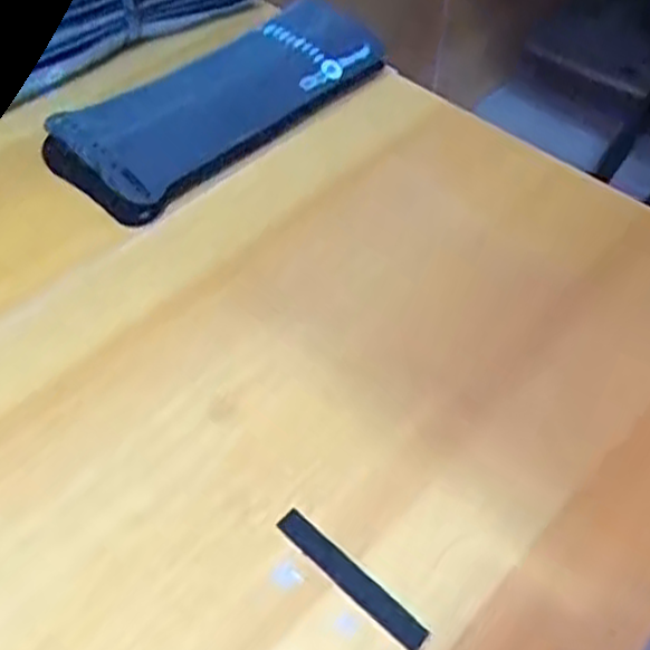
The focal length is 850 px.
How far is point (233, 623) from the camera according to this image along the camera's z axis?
31.0 cm

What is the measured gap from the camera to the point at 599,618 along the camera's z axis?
31.3 cm

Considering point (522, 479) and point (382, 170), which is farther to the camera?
point (382, 170)

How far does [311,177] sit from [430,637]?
0.256 meters

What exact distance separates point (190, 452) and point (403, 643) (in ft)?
0.379

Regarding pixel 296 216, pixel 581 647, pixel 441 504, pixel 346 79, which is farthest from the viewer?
pixel 346 79

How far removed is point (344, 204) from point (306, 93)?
3.29 inches

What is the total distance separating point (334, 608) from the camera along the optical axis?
1.034 feet

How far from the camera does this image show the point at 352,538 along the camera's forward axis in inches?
13.12

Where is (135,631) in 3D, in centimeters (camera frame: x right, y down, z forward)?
(-6.8, 11.1, 31.0)

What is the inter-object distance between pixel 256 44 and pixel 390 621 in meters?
0.359

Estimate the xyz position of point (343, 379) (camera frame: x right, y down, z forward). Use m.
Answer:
(0.008, 0.024, 0.378)

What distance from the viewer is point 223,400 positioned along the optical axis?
370mm

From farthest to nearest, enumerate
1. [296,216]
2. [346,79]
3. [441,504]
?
[346,79], [296,216], [441,504]

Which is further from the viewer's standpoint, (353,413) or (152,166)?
(152,166)

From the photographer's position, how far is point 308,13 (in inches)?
20.96

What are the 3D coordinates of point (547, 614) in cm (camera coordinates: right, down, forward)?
(8.3, 10.7, 31.4)

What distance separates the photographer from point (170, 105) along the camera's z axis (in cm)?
48.8

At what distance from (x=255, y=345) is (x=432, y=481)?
10.1 centimetres

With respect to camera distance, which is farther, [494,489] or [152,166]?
[152,166]

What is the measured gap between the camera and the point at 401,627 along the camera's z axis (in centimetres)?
31.1

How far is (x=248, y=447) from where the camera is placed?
35.8 cm
